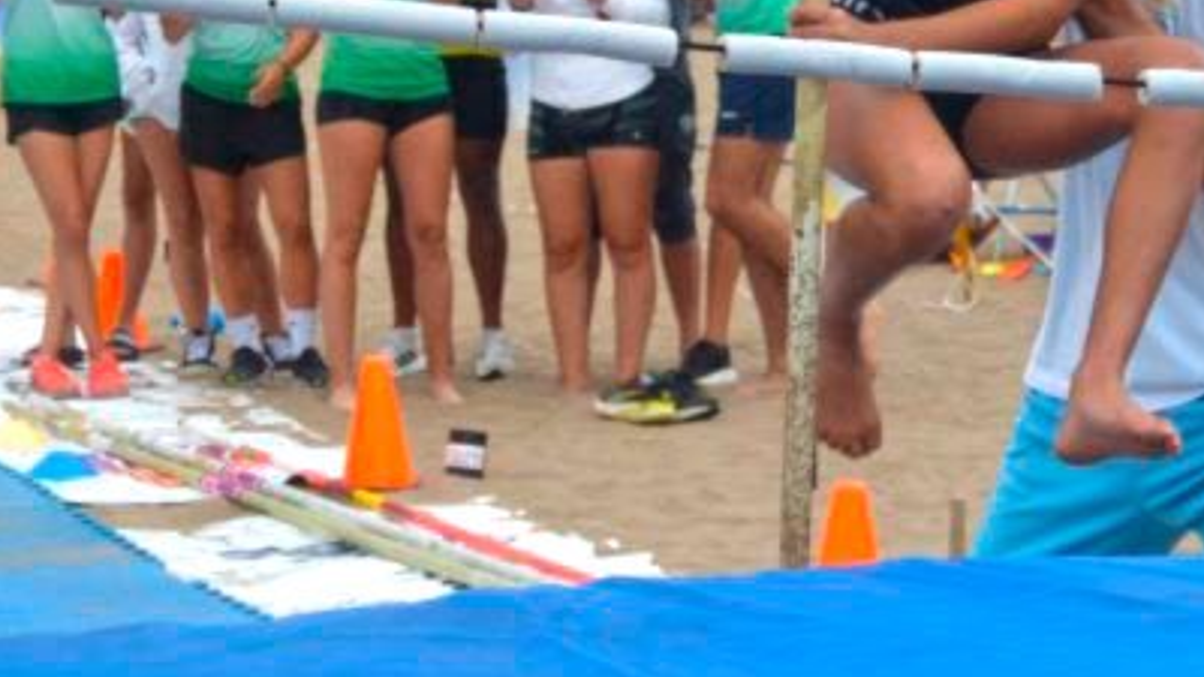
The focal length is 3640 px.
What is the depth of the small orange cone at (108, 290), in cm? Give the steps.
Endpoints: (112, 246), (108, 345)
Physical size ≈ 33.4 cm
Size in the image = √((112 − 108)² + (345 − 246)²) = 99 px
Depth = focal length × physical size / size in the image = 3640 × 33.4 / 99 = 1228.0 cm
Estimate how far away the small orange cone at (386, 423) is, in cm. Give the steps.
Endpoints: (364, 355), (394, 494)
Physical size ≈ 37.1 cm
Size in the image = √((394 − 364)² + (494 − 355)²) = 142 px
Depth = focal length × physical size / size in the image = 3640 × 37.1 / 142 = 951.0 cm
